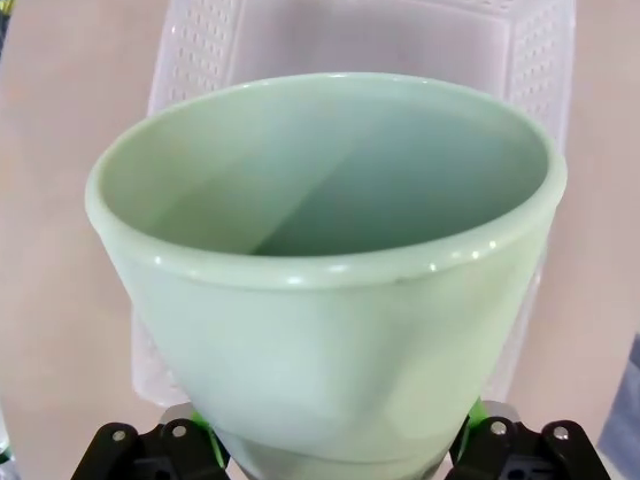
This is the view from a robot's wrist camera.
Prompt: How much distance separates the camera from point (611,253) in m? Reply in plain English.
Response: The range from the camera to point (611,253) is 0.251 meters.

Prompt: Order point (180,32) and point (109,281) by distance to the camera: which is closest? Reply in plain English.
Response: Comparing point (180,32) and point (109,281), the smaller distance from the camera belongs to point (180,32).

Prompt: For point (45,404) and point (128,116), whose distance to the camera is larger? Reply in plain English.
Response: When point (45,404) and point (128,116) are compared by camera distance, the farther is point (45,404).

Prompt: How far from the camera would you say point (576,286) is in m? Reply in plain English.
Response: The estimated depth of point (576,286) from the camera is 0.258 meters.

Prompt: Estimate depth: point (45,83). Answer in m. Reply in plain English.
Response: Looking through the camera, point (45,83) is about 0.289 meters away.

